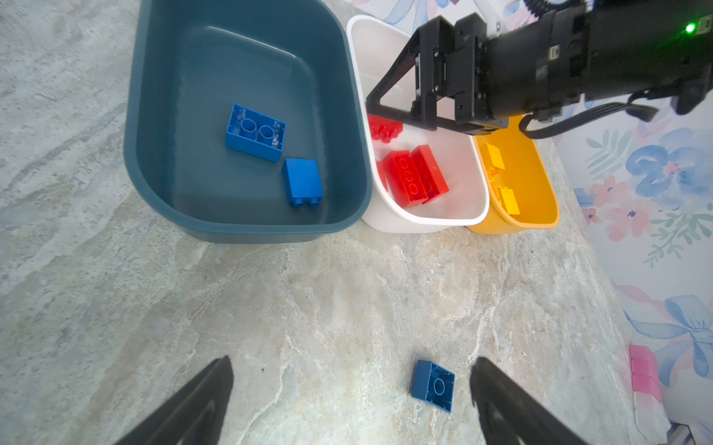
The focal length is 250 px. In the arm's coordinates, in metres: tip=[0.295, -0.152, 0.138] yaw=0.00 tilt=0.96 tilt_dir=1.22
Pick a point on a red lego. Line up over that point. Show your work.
Red lego: pixel (402, 173)
Spot straight below the gripper: (277, 358)
Error right in the image ≈ 0.119 m
Error up in the image ≈ 0.183 m
Image right, in the arm's axes = (cos(yaw), sin(yaw)) = (cos(0.00), sin(0.00)) = (1.000, 0.000)
Image up, in the arm's axes = (-sin(yaw), cos(yaw)) = (0.000, 1.000)
Move = error right * image right + error up * image up = 0.119 * (1.000, 0.000) + 0.183 * (0.000, 1.000) = (0.119, 0.183) m
Target = tip + move = (0.295, -0.152) + (0.119, 0.183) = (0.414, 0.031) m
Distance to move = sqrt(0.119^2 + 0.183^2) = 0.218 m
Already lined up (within 0.02 m)? 0.218 >= 0.02, so no
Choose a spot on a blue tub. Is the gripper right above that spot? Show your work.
Blue tub: pixel (261, 54)
Spot straight below the gripper: (277, 358)
Error right in the image ≈ -0.054 m
Error up in the image ≈ 0.287 m
Image right, in the arm's axes = (cos(yaw), sin(yaw)) = (cos(0.00), sin(0.00)) = (1.000, 0.000)
Image up, in the arm's axes = (-sin(yaw), cos(yaw)) = (0.000, 1.000)
Move = error right * image right + error up * image up = -0.054 * (1.000, 0.000) + 0.287 * (0.000, 1.000) = (-0.054, 0.287) m
Target = tip + move = (0.295, -0.152) + (-0.054, 0.287) = (0.241, 0.135) m
Distance to move = sqrt((-0.054)^2 + 0.287^2) = 0.292 m
Lined up (within 0.02 m)? 0.292 >= 0.02, so no
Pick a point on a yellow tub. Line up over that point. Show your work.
Yellow tub: pixel (523, 177)
Spot straight below the gripper: (277, 358)
Error right in the image ≈ 0.357 m
Error up in the image ≈ 0.242 m
Image right, in the arm's axes = (cos(yaw), sin(yaw)) = (cos(0.00), sin(0.00)) = (1.000, 0.000)
Image up, in the arm's axes = (-sin(yaw), cos(yaw)) = (0.000, 1.000)
Move = error right * image right + error up * image up = 0.357 * (1.000, 0.000) + 0.242 * (0.000, 1.000) = (0.357, 0.242) m
Target = tip + move = (0.295, -0.152) + (0.357, 0.242) = (0.652, 0.090) m
Distance to move = sqrt(0.357^2 + 0.242^2) = 0.431 m
Already lined up (within 0.02 m)? 0.431 >= 0.02, so no
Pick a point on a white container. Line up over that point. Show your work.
White container: pixel (377, 42)
Spot straight below the gripper: (277, 358)
Error right in the image ≈ 0.075 m
Error up in the image ≈ 0.339 m
Image right, in the arm's axes = (cos(yaw), sin(yaw)) = (cos(0.00), sin(0.00)) = (1.000, 0.000)
Image up, in the arm's axes = (-sin(yaw), cos(yaw)) = (0.000, 1.000)
Move = error right * image right + error up * image up = 0.075 * (1.000, 0.000) + 0.339 * (0.000, 1.000) = (0.075, 0.339) m
Target = tip + move = (0.295, -0.152) + (0.075, 0.339) = (0.370, 0.187) m
Distance to move = sqrt(0.075^2 + 0.339^2) = 0.347 m
Already lined up (within 0.02 m)? 0.347 >= 0.02, so no
